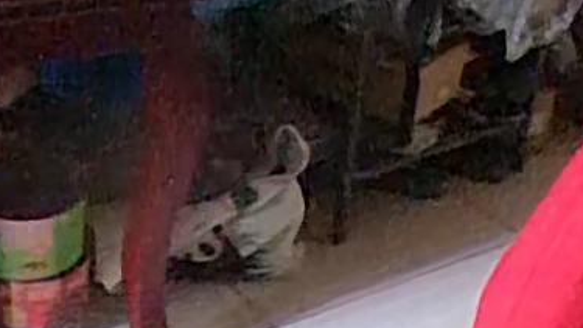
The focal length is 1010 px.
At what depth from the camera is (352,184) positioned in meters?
1.56

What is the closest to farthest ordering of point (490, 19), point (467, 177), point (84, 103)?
point (84, 103) → point (490, 19) → point (467, 177)

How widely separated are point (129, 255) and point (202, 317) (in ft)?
0.43

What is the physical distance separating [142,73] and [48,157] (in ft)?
0.58

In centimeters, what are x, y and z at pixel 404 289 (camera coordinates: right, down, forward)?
(15.8, 17.5, 140.2)

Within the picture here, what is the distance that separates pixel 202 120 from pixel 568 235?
100.6cm

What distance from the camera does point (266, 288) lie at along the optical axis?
1.45 metres

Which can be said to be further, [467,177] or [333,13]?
[467,177]

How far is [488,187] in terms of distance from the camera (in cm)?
178.4

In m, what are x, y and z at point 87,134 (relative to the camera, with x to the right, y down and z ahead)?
(-0.250, -0.036, 1.245)

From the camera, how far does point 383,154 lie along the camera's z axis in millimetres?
1592

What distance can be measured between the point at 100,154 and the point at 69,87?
139mm

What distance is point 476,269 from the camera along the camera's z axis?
57.27 inches

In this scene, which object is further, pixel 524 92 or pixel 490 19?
pixel 524 92

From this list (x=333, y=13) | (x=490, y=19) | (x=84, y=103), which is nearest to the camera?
(x=84, y=103)

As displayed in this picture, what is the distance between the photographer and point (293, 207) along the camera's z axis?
57.39 inches

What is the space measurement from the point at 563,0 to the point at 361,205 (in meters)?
0.45

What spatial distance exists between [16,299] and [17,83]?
294 millimetres

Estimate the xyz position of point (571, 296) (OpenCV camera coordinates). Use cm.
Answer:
(8.1, 3.8, 29.2)

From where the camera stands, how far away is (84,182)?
51.05 inches

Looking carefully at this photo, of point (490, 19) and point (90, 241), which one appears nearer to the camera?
point (90, 241)

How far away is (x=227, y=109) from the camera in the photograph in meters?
1.30

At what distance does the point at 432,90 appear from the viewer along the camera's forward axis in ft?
5.26
